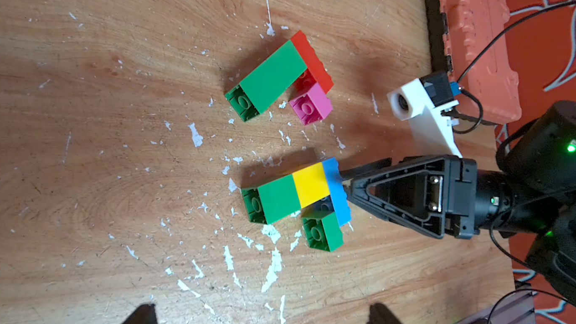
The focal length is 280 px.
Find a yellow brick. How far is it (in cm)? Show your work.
Pixel: (310, 177)
Opposite edges: (306, 167), (316, 200)
Span in pixels = sqrt((316 - 306)**2 + (200 - 167)**2) = 34 px
Physical span ~ 3.0 cm
Depth = focal length * physical span / span in pixels = 280 * 3.0 / 34 = 24.7 cm
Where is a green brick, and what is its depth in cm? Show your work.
Pixel: (321, 227)
Opposite edges: (318, 211), (327, 251)
Span in pixels = sqrt((327 - 318)**2 + (251 - 211)**2) = 41 px
Physical span ~ 4.0 cm
Depth = focal length * physical span / span in pixels = 280 * 4.0 / 41 = 27.3 cm
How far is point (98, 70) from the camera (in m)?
0.212
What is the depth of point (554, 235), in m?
0.238
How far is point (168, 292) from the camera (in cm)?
21.7
